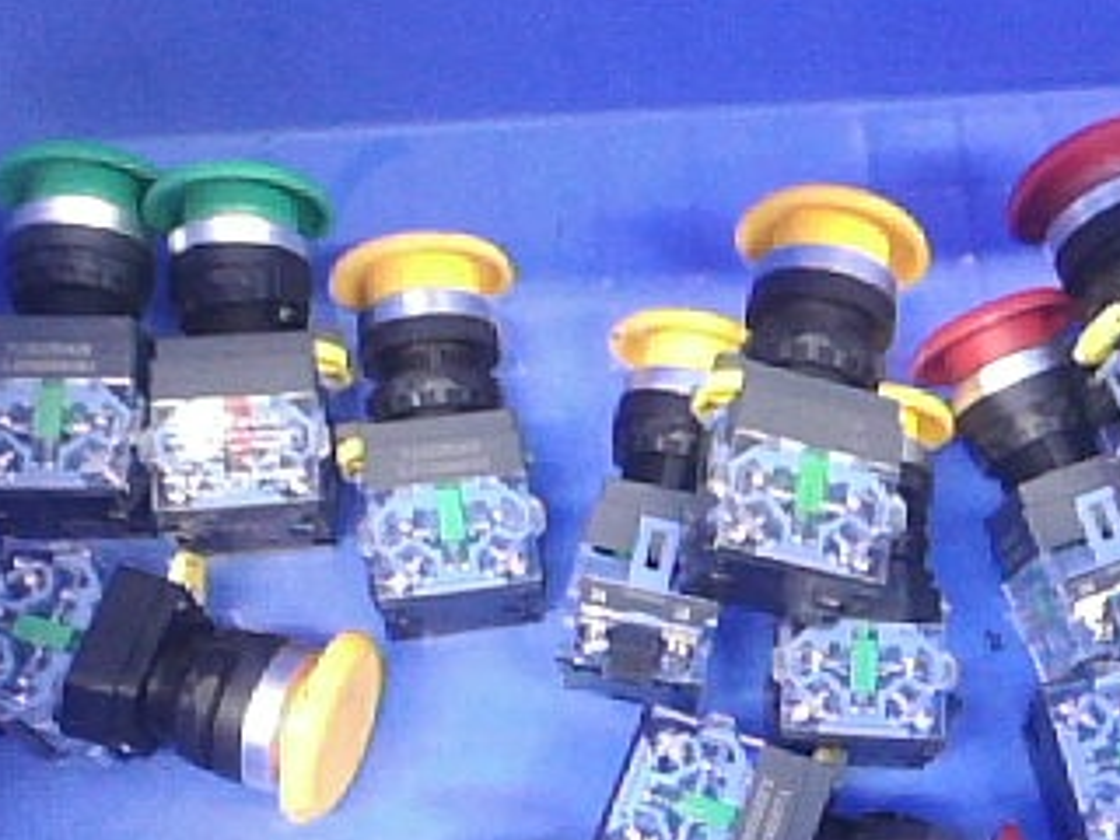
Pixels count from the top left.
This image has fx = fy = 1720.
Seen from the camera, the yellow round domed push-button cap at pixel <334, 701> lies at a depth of 325 millimeters.
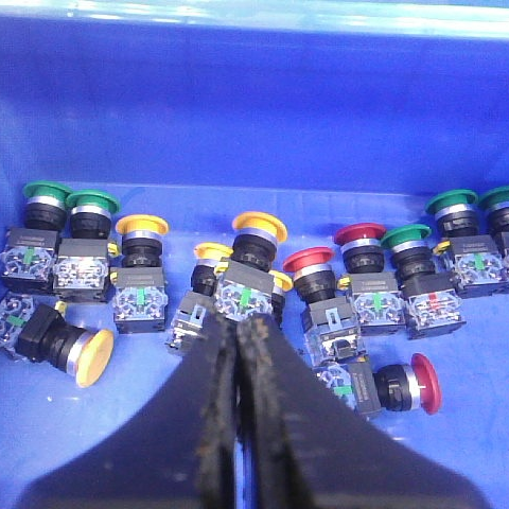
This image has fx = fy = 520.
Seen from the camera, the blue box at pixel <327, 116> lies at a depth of 353 millimeters.
